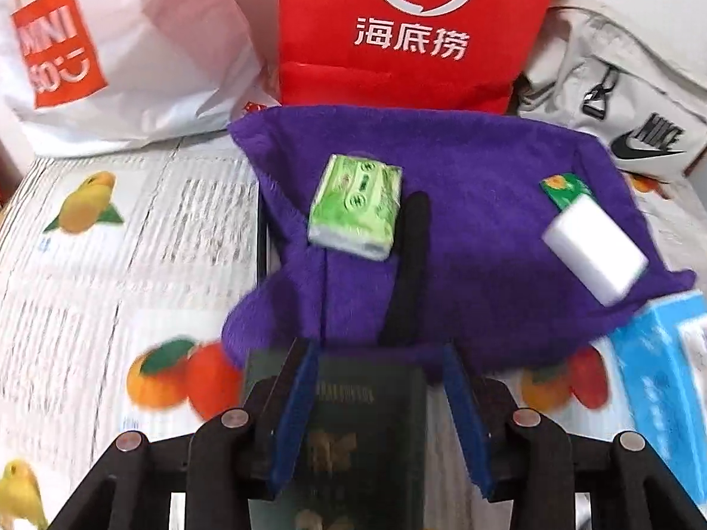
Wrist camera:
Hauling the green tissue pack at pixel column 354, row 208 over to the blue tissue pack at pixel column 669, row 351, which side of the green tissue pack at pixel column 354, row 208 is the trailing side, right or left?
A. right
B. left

B. left

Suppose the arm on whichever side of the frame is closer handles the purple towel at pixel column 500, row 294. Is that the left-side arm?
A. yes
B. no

B. no

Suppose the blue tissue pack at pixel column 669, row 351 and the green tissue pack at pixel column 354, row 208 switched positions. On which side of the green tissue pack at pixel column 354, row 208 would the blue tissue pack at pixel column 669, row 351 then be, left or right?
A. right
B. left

B. left

